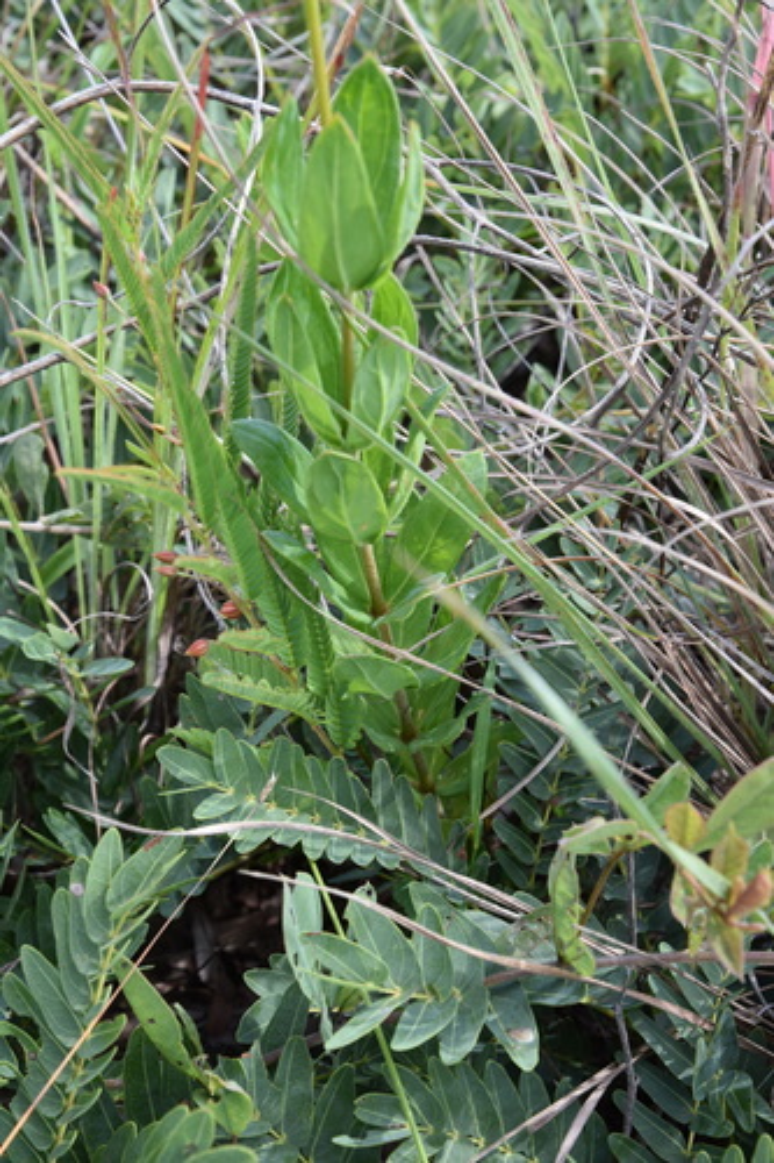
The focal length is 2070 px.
Prompt: How far is the point at 210,771 from where the picture was taken?
(A) 198.3cm
(B) 353.3cm
(C) 111.3cm
(D) 62.5cm
Response: D

Prompt: How much is the distance from the point at 210,771 to the oval leaf near 345,498?
(A) 18.0cm
(B) 10.7cm
Response: B

Prompt: Find which of the point at 366,573 and the leaf pair near 347,184 lies farther from the camera.
(A) the point at 366,573
(B) the leaf pair near 347,184
Response: A

Prompt: please estimate depth for the oval leaf near 345,498
(A) 485.2cm
(B) 116.0cm
(C) 56.8cm
(D) 237.3cm
Response: C

Prompt: How far do you reckon the leaf pair near 347,184 is from the broad green leaf near 305,347?
(A) 14.1cm
(B) 6.8cm
Response: B

Prompt: Which of these two is further from the camera: the broad green leaf near 305,347, the point at 754,396?
(A) the point at 754,396
(B) the broad green leaf near 305,347
Response: A

Prompt: How much distance separates the camera from the point at 280,664?
(A) 31.6cm
(B) 15.8cm
(C) 63.4cm
(D) 127.0cm
Response: C

